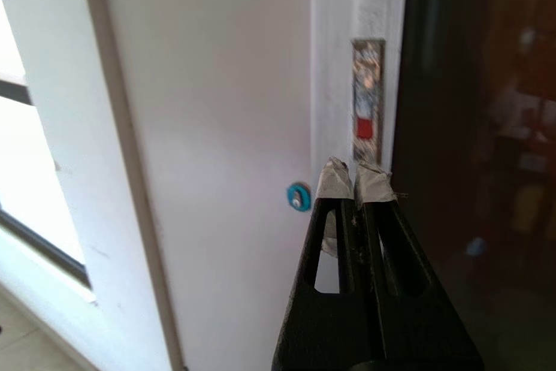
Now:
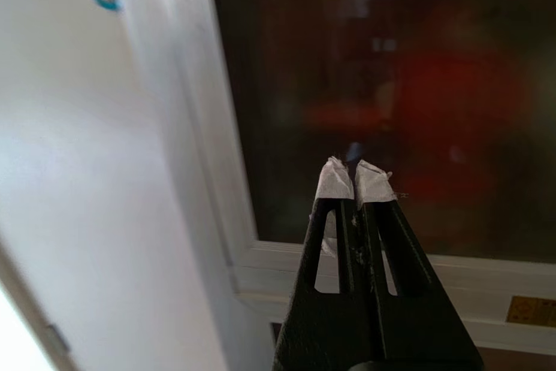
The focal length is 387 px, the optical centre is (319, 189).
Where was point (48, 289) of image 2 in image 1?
[189, 345]
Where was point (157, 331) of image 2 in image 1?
out of view
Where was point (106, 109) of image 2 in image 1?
[268, 261]
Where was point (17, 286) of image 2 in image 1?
[169, 335]
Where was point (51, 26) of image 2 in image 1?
[246, 198]
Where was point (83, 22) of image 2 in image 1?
[269, 205]
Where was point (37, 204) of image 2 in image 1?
[200, 293]
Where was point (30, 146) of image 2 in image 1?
[207, 258]
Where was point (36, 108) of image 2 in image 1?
[219, 238]
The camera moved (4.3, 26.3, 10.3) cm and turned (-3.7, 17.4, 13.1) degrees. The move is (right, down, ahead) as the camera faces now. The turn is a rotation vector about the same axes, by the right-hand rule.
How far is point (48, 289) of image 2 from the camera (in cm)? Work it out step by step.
Match in image 1: (189, 345)
Lens distortion: small
With the camera's turn undone = (189, 345) rotated by (3.7, -17.4, -13.1) degrees = (90, 380)
Parallax in y = 380 - 289 = 91 px
Pixels from centre = 380 - 189 = 191 px
Depth = (focal length * move down - pixels from centre * move ahead) / parallax = (387 * 26.3 - 191 * 10.3) / 91 = (10178.1 - 1967.3) / 91 = 8210.8 / 91 = 90.2 cm
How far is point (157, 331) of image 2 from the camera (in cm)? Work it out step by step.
Match in image 1: out of view, so can't triangulate
Depth ≈ 88.3 cm
